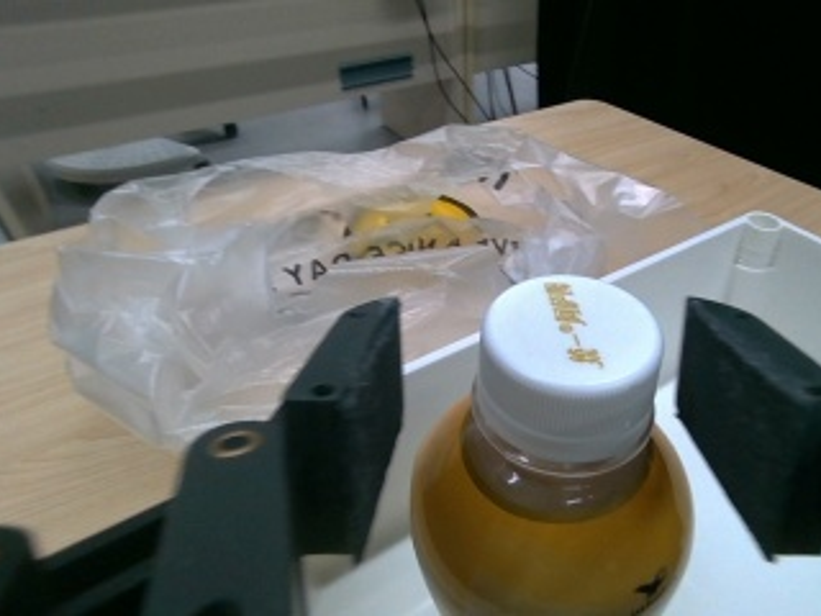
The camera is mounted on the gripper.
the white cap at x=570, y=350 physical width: 2.3 centimetres
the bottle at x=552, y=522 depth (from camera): 8.0 centimetres
